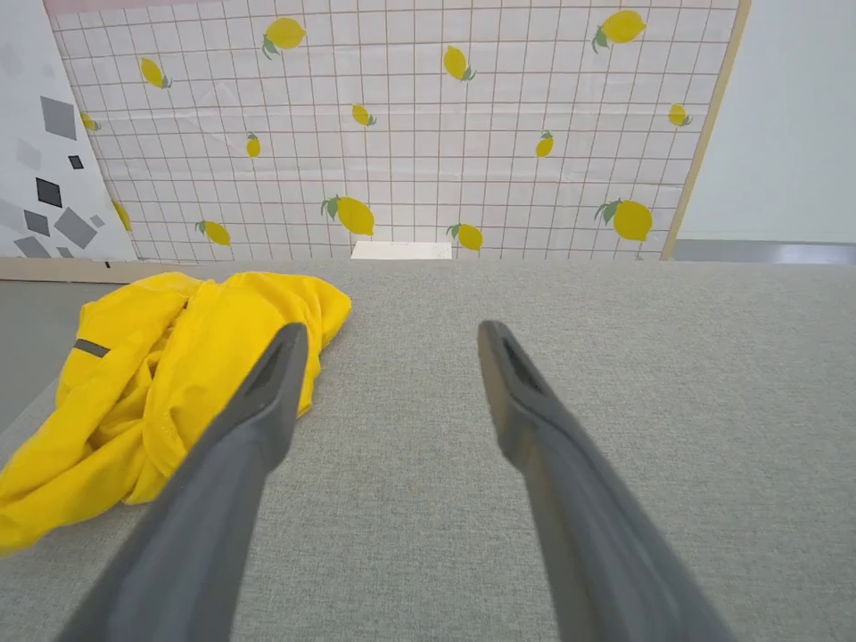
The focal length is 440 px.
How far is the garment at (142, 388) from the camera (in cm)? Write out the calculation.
Real size ≈ 22.1 cm
Opposite edges: (5, 467), (328, 283)
Size in pixels = √((328 - 5)² + (467 - 283)²) = 372 px
Depth = focal length · real size / size in pixels = 440 · 22.1 / 372 = 26.1 cm
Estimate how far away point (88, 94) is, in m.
0.869
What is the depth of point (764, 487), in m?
0.216
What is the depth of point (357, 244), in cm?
98.3
